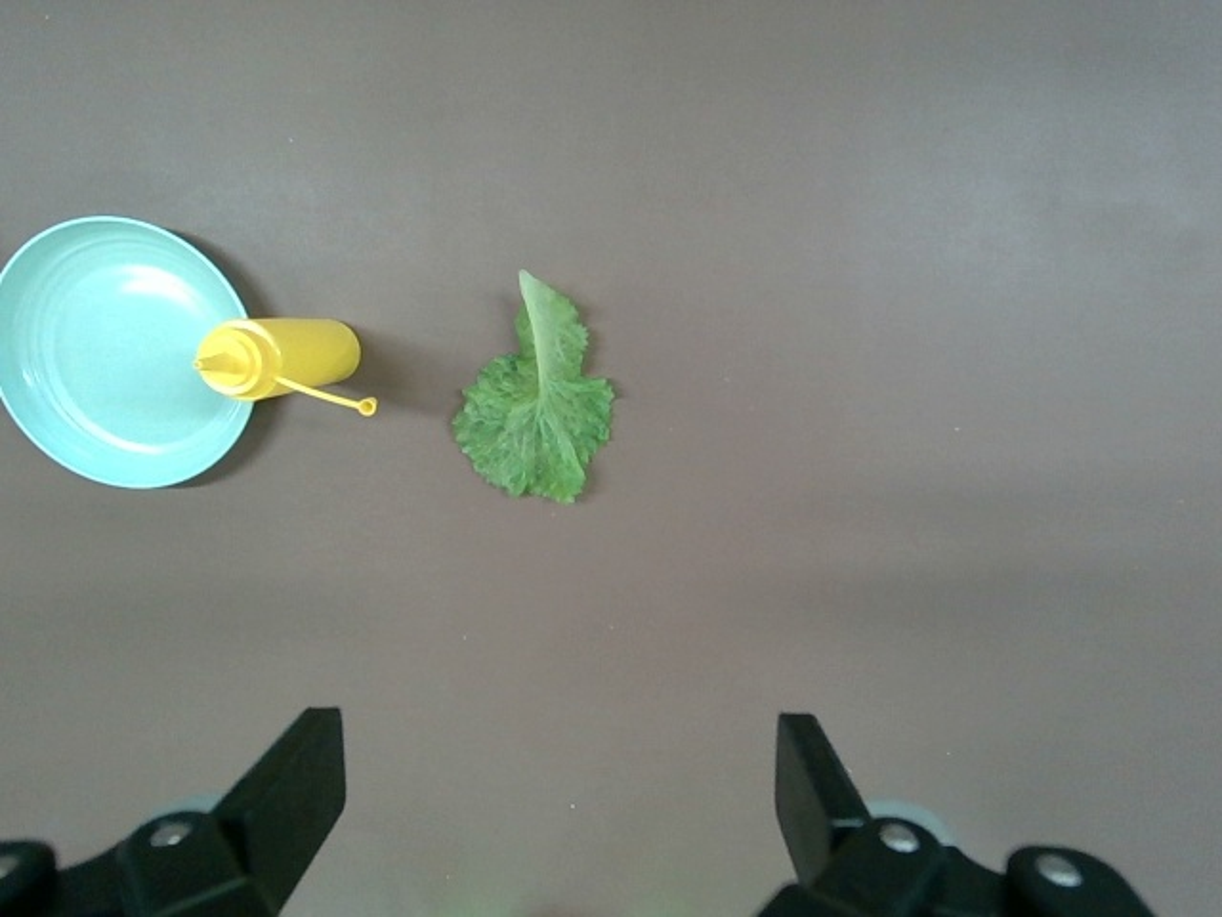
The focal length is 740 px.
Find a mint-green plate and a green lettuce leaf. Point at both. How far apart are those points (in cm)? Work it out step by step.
Mint-green plate: at (117, 352), depth: about 55.9 cm
Green lettuce leaf: at (541, 402), depth: about 55.2 cm
Gap in the image plane: about 32.8 cm
Depth gap = 55.9 - 55.2 = 0.7 cm
Distance = sqrt(gap in the image plane^2 + depth gap^2) = sqrt(32.8^2 + 0.7^2) = 32.8 cm
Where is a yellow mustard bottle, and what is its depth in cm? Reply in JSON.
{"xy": [287, 352], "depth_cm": 43.0}
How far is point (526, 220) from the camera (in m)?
0.544
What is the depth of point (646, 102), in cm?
52.7
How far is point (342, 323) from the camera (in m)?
0.558
